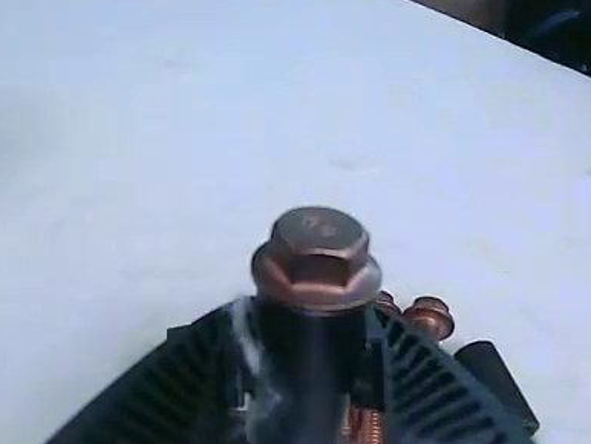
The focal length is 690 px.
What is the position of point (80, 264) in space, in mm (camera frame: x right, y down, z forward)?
(-89, 17, 291)

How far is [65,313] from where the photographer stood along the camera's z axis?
0.886 ft

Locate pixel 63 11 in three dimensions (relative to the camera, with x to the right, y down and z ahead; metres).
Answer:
(-0.159, -0.145, 0.481)

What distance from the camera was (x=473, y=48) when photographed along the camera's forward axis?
19.55 inches

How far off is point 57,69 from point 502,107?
0.27m

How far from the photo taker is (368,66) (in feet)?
1.50

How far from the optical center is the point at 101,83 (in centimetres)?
40.9

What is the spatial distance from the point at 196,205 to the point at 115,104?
103 millimetres

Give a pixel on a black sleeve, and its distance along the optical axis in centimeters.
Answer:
(302, 374), 12.0 centimeters

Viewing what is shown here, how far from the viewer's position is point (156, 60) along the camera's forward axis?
17.25 inches

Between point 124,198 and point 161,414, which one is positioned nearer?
point 161,414

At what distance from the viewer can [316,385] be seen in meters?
0.12

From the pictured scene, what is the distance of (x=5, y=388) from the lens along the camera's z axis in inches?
9.58

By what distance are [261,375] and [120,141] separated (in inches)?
10.46

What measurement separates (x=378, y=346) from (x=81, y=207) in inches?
9.19

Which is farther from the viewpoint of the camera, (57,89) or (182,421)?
(57,89)

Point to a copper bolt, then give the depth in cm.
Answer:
(313, 257), 11.3 cm

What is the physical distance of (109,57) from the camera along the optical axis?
43.4 centimetres

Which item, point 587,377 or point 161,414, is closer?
point 161,414
